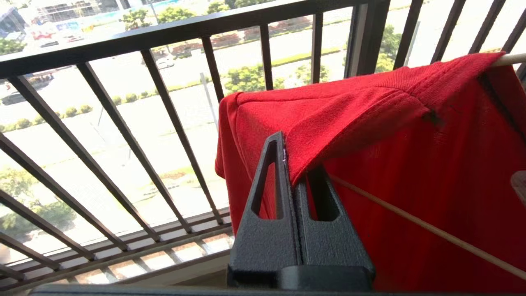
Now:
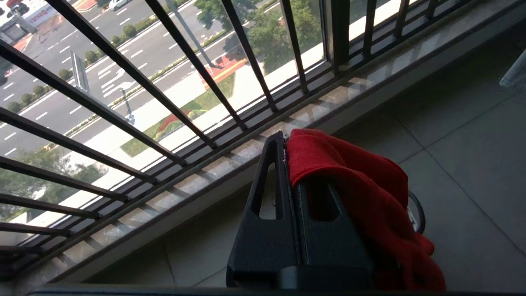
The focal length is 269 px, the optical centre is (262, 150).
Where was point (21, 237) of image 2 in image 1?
[12, 256]
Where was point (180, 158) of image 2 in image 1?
[187, 224]
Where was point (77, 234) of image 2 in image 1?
[64, 270]
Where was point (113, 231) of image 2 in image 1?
[99, 276]
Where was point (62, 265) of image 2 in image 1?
out of view
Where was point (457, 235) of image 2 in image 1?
out of view
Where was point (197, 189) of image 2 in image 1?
[191, 256]
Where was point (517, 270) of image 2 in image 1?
out of view
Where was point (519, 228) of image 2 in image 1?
out of view
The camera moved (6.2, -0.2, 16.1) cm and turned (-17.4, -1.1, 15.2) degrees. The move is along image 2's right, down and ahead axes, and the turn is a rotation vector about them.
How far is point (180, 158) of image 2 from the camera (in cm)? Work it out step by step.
Same point in image 1: (187, 224)
Lens distortion: small
With the camera's turn undone = (187, 224) rotated by (17.4, 1.1, -15.2) degrees = (206, 157)
Shift in x = 206 - 180 = 26 px
Pixels from centre = 206 - 262 = -56 px
Depth = (focal length * move right - pixels from centre * move ahead) / shift = (269 * 6.2 - (-56) * 16.1) / 26 = (1667.8 - (-901.6)) / 26 = 2569.4 / 26 = 98.8 cm
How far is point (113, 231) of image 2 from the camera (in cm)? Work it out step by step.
Same point in image 1: (99, 276)
Lens distortion: small
With the camera's turn undone = (99, 276) rotated by (17.4, 1.1, -15.2) degrees = (147, 219)
Shift in x = 147 - 113 = 34 px
Pixels from centre = 147 - 262 = -115 px
Depth = (focal length * move right - pixels from centre * move ahead) / shift = (269 * 6.2 - (-115) * 16.1) / 34 = (1667.8 - (-1851.5)) / 34 = 3519.3 / 34 = 103.5 cm
